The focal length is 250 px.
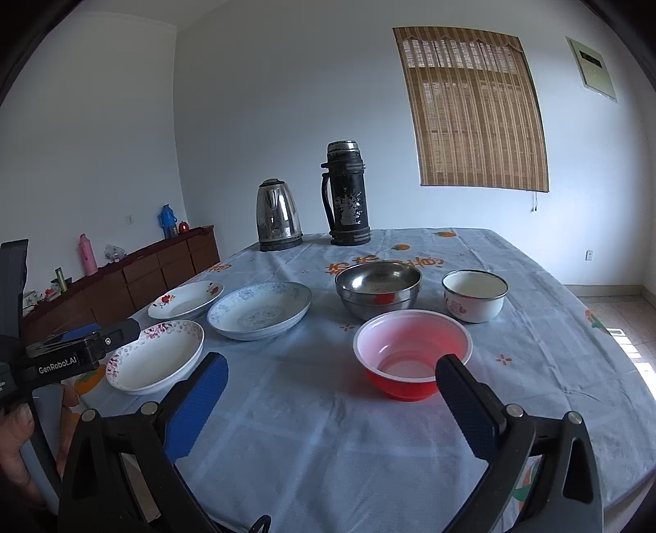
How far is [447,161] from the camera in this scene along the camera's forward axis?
1683 mm

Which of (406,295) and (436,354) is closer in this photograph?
(436,354)

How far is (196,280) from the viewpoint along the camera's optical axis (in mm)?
661

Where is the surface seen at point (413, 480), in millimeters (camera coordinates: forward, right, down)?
(140, 63, 152)

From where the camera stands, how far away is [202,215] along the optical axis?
2559mm

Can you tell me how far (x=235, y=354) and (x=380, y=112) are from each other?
2033 mm

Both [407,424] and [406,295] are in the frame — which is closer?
[407,424]

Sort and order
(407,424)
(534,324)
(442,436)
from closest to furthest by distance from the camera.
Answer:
(442,436) < (407,424) < (534,324)

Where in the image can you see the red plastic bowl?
[412,354]

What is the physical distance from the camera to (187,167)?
7.767 ft

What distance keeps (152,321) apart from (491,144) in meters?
2.296

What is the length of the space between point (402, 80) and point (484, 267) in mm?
1860

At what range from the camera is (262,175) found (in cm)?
216.1

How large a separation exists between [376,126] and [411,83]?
521mm

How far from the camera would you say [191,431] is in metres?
0.071

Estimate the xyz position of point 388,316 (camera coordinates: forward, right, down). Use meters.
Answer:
(0.278, 0.066, 0.039)

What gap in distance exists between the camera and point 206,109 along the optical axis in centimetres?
201.7

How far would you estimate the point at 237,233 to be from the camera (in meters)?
2.512
